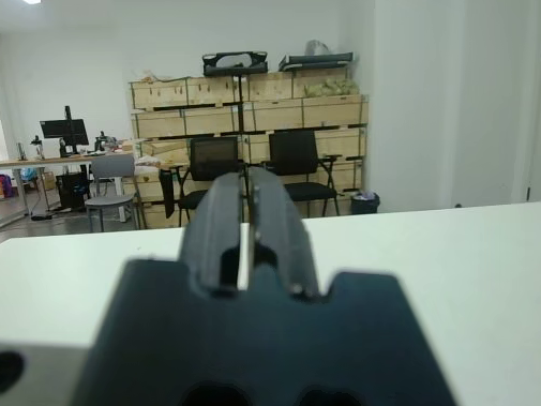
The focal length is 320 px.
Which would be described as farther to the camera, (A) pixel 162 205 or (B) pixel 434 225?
(A) pixel 162 205

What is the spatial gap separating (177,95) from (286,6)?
1.25 meters

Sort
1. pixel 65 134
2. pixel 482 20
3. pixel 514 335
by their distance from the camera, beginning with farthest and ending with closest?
pixel 65 134, pixel 482 20, pixel 514 335

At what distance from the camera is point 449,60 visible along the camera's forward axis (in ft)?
8.01

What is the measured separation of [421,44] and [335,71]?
64.7cm

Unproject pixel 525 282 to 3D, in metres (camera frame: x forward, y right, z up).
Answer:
(0.387, 0.296, -0.092)

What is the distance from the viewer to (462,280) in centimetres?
39.8

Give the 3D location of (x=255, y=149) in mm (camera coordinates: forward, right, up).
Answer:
(2706, -130, 459)

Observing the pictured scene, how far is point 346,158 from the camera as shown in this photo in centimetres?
277.8

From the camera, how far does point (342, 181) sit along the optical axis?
2.81m

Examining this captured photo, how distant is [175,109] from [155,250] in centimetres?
236.6

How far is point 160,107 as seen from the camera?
2.65m

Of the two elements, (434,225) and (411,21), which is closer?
(434,225)

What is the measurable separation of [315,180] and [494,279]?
2342 mm

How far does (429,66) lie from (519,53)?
62.0 cm

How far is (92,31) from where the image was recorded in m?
3.86

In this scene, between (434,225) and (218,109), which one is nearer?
(434,225)

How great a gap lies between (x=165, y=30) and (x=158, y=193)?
4.839 feet

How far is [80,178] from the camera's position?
10.545 ft

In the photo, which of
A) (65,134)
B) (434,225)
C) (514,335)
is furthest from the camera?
(65,134)

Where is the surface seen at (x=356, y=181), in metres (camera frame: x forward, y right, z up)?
(2.825, 0.741, 0.186)

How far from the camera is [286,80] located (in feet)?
8.78

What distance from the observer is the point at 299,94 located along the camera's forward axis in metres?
2.72
